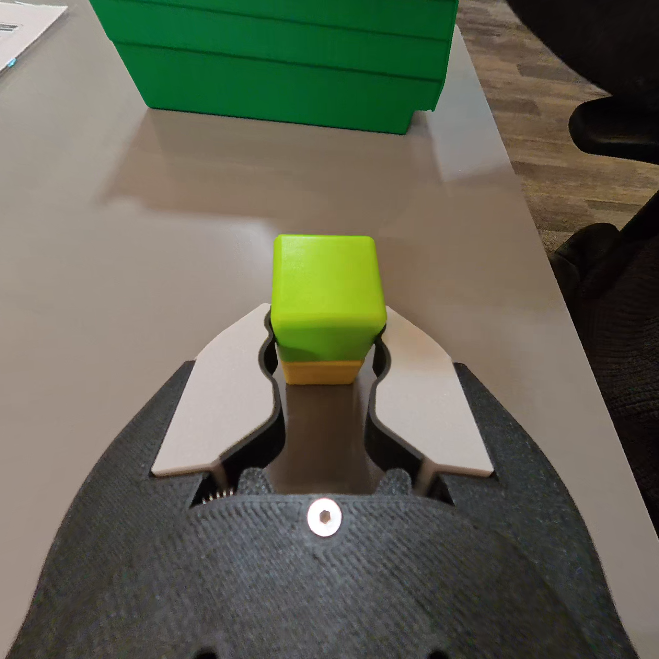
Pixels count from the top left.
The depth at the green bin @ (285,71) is 24.4 centimeters.
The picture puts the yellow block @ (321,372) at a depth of 14.4 centimeters.
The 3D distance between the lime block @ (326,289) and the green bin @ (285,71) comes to 25.8 centimeters.
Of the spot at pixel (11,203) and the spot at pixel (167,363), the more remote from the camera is the spot at pixel (11,203).
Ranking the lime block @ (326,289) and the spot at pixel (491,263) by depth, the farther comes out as the spot at pixel (491,263).
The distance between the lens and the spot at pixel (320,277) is 10.4 centimeters.
